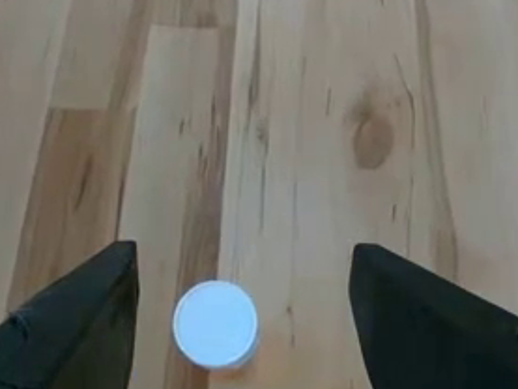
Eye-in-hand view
The white cap seen at x=215, y=322 is roughly 0.026 m across.
